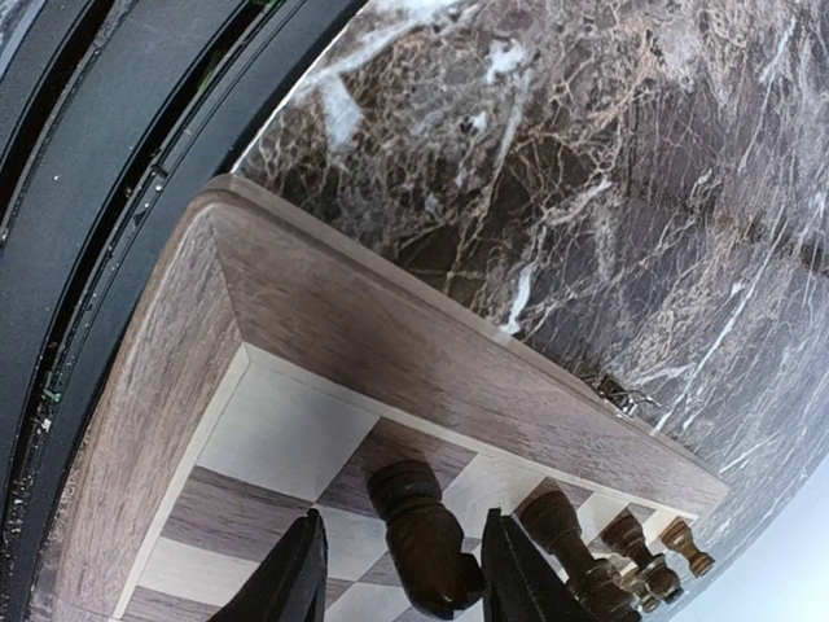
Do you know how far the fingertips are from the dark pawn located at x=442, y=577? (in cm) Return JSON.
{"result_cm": 1.6}
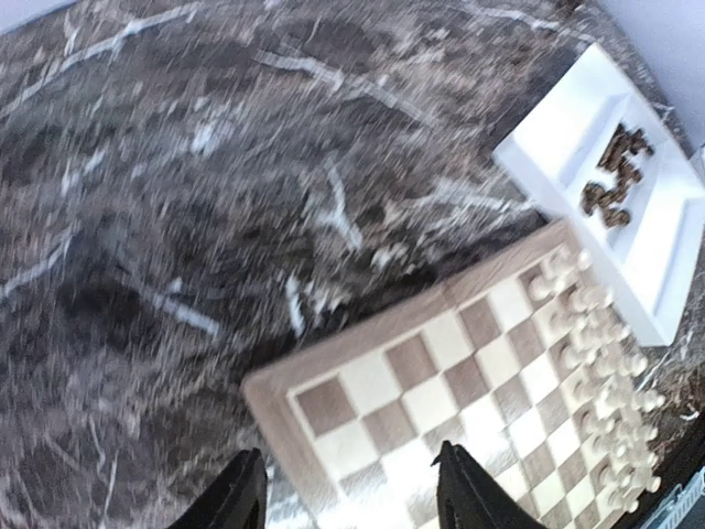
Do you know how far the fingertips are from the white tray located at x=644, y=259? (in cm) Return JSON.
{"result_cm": 40.9}
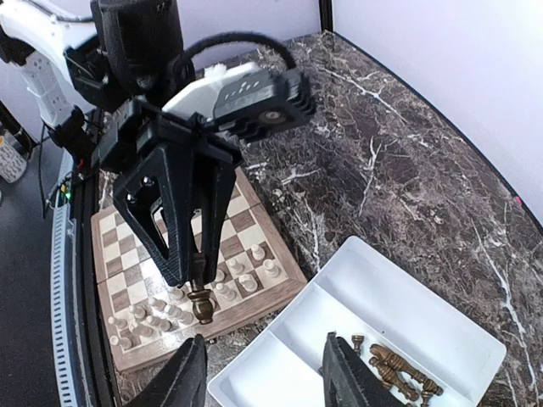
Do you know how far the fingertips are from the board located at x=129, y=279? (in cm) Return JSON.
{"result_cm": 36.2}
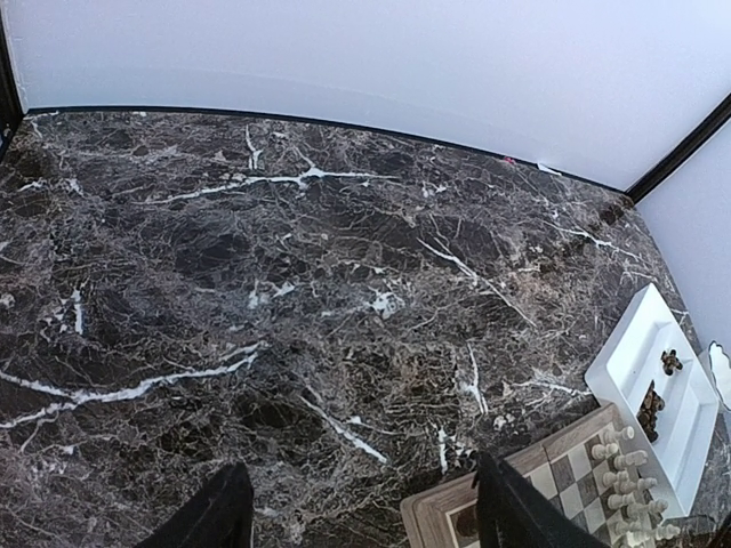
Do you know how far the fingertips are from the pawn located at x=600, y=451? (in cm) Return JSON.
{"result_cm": 36.5}
